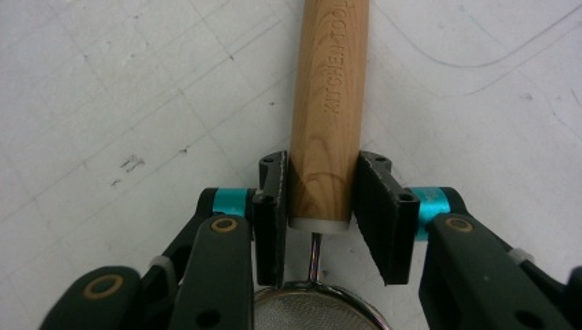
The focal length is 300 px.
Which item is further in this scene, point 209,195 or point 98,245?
point 98,245

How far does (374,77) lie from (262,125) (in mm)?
45

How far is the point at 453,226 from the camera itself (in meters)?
0.064

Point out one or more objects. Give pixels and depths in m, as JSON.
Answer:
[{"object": "handle", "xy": [328, 109], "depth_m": 0.086}]

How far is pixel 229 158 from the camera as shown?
111 millimetres

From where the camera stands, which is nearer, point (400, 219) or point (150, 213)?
point (400, 219)

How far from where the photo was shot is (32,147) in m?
0.117

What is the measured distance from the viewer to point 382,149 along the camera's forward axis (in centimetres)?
10.7

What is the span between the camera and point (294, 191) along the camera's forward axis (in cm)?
8.6

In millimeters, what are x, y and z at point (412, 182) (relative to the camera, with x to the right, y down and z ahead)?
(43, 6, 106)

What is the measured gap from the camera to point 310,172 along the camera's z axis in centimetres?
8.4

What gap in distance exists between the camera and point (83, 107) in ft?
0.382

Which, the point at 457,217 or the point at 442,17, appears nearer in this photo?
the point at 457,217

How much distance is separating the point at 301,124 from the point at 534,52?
91 millimetres

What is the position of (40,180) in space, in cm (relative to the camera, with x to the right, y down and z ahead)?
(-9.7, 0.6, 11.5)

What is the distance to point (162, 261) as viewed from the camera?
6.2 cm

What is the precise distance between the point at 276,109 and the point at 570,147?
103mm
